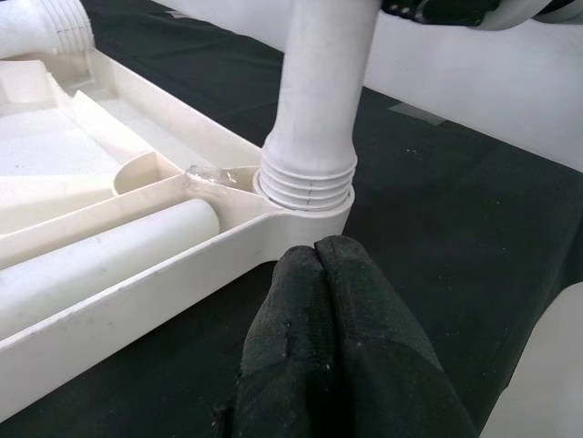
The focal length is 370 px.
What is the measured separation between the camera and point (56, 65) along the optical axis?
336 mm

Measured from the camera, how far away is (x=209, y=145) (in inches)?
11.35

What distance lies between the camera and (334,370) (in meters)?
0.061

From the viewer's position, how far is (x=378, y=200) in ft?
0.961

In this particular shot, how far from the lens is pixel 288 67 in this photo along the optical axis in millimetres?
172

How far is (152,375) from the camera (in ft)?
0.555

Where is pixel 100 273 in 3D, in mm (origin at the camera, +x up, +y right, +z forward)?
(-23, -86, 161)

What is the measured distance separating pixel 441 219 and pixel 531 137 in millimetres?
199

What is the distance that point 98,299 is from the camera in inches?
5.32

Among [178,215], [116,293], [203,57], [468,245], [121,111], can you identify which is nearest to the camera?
[116,293]

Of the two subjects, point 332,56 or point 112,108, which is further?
point 112,108

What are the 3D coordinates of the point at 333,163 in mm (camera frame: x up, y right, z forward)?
(29, 20, 189)

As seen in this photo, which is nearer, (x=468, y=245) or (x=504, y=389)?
(x=504, y=389)

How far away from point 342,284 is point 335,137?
122mm

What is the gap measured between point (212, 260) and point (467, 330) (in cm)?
14.9

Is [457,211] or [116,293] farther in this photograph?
[457,211]

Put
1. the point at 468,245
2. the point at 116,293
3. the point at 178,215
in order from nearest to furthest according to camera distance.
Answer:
the point at 116,293
the point at 178,215
the point at 468,245

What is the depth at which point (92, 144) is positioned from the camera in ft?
0.976

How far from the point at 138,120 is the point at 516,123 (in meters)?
0.391

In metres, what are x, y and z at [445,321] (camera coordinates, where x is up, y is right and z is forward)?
(-0.059, 0.087, 0.212)

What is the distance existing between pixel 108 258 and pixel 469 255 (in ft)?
0.741

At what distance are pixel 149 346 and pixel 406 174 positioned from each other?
252 mm

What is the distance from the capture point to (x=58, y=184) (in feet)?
0.674
